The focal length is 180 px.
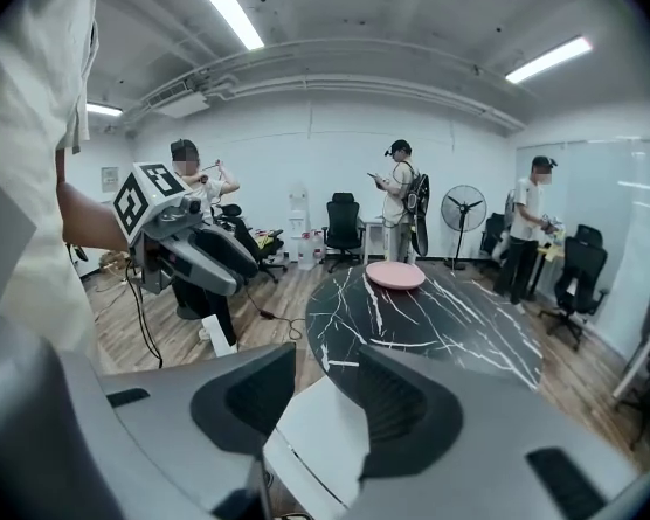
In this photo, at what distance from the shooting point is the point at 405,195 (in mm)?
1724

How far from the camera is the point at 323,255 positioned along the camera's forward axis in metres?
2.873

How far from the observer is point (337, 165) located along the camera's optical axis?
99.55 inches

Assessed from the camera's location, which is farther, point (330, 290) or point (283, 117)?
point (283, 117)

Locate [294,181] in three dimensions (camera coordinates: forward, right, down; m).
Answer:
(2.638, -0.491, -1.240)

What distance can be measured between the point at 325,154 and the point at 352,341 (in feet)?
9.089

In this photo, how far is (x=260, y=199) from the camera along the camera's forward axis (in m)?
2.738

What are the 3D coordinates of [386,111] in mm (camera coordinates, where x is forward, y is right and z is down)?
(2207, 960, -2335)

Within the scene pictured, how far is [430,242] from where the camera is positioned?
279.3cm

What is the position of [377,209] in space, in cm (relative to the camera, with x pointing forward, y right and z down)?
(268.9, 82.6, -80.1)

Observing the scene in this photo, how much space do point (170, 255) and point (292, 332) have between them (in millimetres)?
1363

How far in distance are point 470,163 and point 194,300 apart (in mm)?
4115

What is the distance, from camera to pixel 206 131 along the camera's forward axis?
2434 mm

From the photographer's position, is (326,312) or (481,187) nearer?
(326,312)

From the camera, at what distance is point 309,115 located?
7.607 feet

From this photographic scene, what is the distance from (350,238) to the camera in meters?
2.609

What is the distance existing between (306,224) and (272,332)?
5.966 feet

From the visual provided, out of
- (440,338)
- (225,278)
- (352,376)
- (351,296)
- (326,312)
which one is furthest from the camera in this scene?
(351,296)

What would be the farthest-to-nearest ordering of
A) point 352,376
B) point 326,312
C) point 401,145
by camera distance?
point 401,145 → point 326,312 → point 352,376

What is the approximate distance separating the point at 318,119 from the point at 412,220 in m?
2.119

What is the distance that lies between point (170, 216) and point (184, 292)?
124.7cm

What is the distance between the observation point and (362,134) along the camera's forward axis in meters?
2.358

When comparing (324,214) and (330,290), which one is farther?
(324,214)
